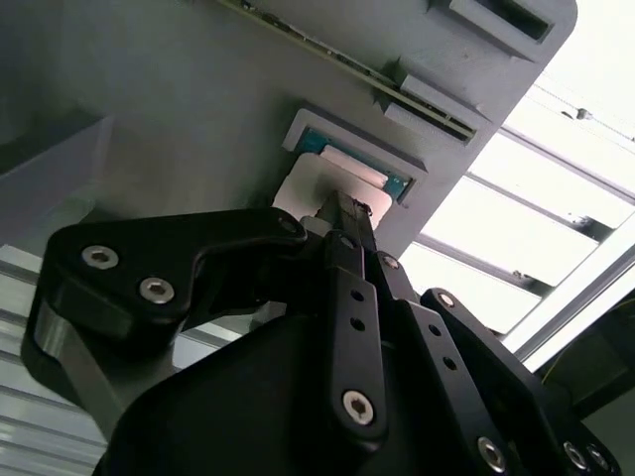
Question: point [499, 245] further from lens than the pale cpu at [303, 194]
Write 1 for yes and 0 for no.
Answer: 1

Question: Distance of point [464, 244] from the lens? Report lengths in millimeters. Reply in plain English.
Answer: In this image, the depth of point [464, 244] is roughly 194 mm.

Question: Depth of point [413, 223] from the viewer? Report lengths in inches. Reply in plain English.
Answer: The distance from the camera to point [413, 223] is 7 in.

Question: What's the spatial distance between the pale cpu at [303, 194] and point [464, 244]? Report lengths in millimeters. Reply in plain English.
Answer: Taking depth into account, the pale cpu at [303, 194] and point [464, 244] are 89 mm apart.

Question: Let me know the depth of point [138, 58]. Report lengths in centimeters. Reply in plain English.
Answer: Relative to the camera, point [138, 58] sits at a depth of 15 cm.

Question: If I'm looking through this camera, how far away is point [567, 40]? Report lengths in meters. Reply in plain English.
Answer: The distance from the camera to point [567, 40] is 0.14 m.

